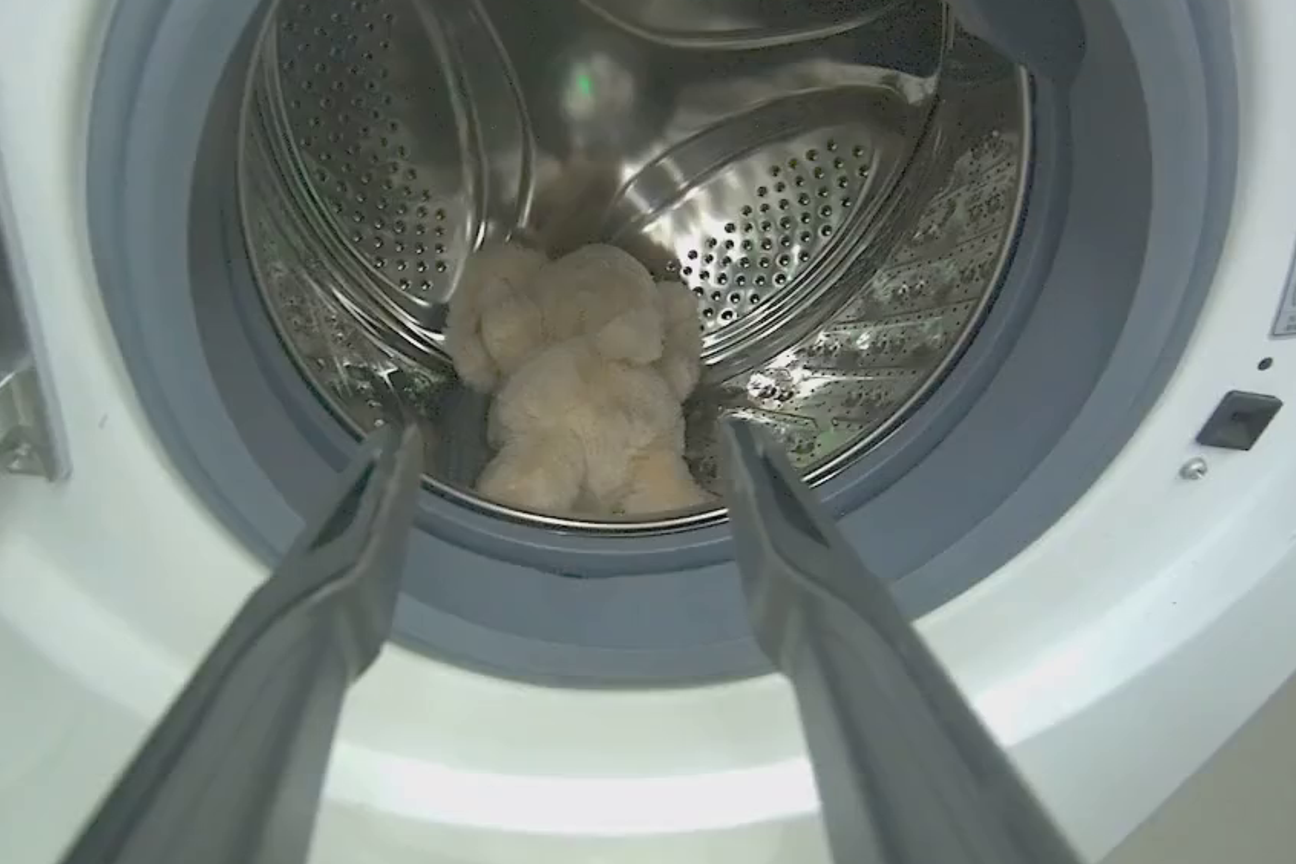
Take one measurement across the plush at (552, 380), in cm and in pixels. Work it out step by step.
Real size: about 18.1 cm
Edge pixels: (467, 385), (699, 372)
Size in the image = sqrt((699 - 467)^2 + (385 - 372)^2) = 232 px
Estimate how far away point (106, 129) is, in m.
0.19
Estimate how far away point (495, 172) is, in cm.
58.3
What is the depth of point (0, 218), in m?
0.20
